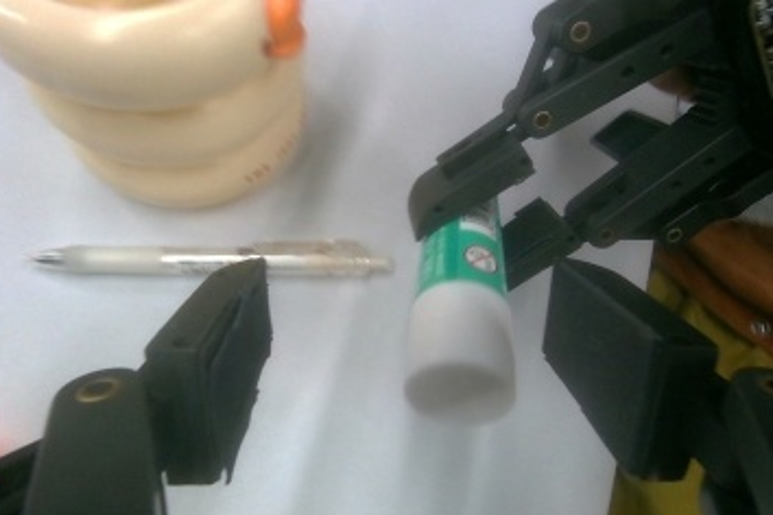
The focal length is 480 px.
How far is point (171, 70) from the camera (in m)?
0.13
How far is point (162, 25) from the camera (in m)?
0.13
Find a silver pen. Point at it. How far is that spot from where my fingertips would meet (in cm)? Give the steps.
Where the fingertips would meet: at (403, 293), depth ≈ 11.4 cm
Silver pen: at (328, 256), depth ≈ 20.4 cm
Ahead = object depth − fingertip depth = 20.4 − 11.4 = 9.0 cm
Right of the fingertips ≈ -2.4 cm
Down from the fingertips ≈ -1.0 cm
Distance = √(ahead² + right² + down²) = √(9.0² + (-2.4)² + (-1.0)²) = 9.4 cm
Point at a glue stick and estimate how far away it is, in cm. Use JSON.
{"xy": [448, 300], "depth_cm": 12.5}
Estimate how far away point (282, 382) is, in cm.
19.2
